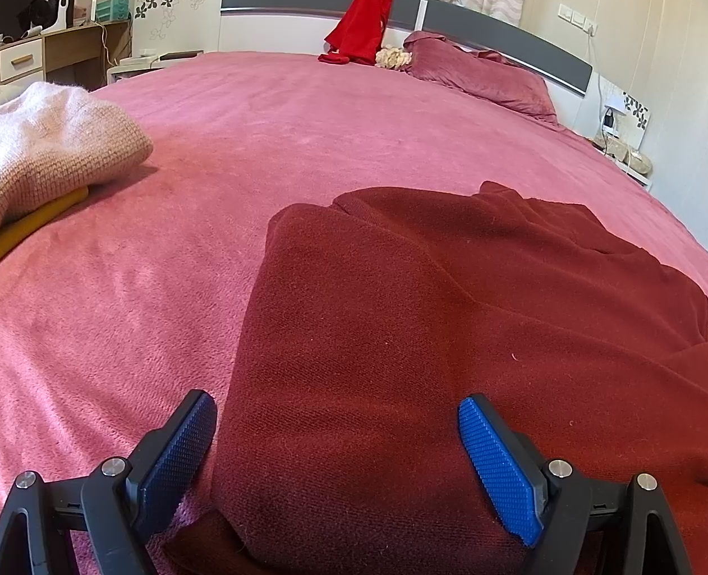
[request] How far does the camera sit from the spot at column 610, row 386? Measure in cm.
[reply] 12.8 centimetres
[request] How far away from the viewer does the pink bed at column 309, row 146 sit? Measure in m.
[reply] 0.263 metres
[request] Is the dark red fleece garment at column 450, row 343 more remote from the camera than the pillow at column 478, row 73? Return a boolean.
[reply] false
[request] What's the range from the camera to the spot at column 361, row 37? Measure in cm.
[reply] 117.9 centimetres
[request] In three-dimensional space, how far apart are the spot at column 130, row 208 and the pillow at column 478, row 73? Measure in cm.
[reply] 144.5 centimetres
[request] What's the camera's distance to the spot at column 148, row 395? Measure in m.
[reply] 0.093 metres
